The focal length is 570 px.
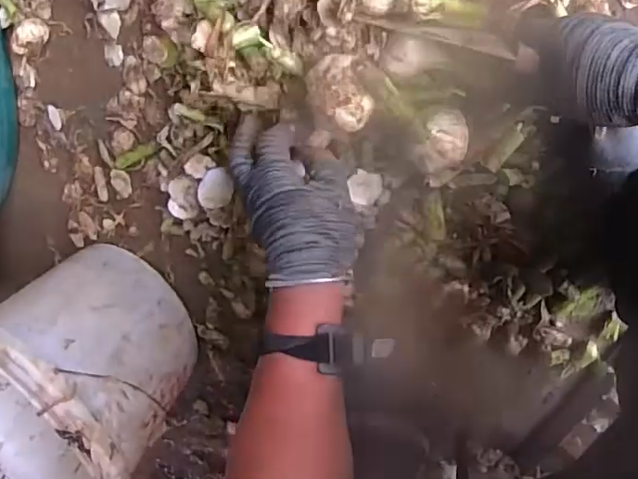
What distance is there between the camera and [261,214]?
43.0 cm

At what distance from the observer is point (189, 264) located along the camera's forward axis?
674mm

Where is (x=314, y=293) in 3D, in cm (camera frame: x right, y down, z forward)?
(-0.4, 3.7, 39.9)

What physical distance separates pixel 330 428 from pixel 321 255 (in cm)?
11.9

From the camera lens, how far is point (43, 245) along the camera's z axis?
2.426 ft

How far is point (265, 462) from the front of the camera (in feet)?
1.14

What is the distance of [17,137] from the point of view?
65.9 centimetres

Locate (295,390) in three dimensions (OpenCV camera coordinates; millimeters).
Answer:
(-19, 100, 371)

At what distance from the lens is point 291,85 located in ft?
1.54

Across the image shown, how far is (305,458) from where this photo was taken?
35.6 cm

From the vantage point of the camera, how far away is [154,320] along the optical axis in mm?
649

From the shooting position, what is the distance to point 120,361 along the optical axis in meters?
0.58

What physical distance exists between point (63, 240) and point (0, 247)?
5.99 inches

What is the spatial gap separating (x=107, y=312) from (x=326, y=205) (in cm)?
34.4

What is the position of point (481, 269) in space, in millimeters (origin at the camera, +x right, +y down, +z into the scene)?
(156, 30, 536)
